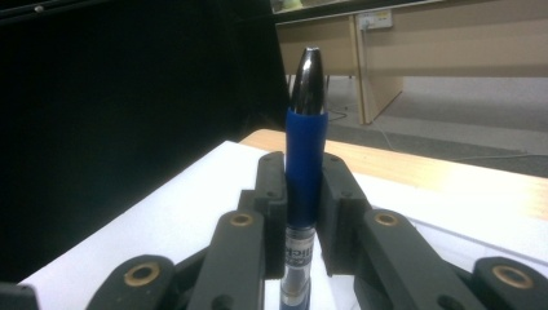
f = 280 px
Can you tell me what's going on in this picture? A dark robotic gripper is holding a blue pen with a shiny silver tip upright above a white surface, with a desk and a grey floor in the background.
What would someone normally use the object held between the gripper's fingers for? It is normally used for writing.
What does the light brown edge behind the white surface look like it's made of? It looks like wood or a wood-look laminate.
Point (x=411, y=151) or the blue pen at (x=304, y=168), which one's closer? the blue pen at (x=304, y=168)
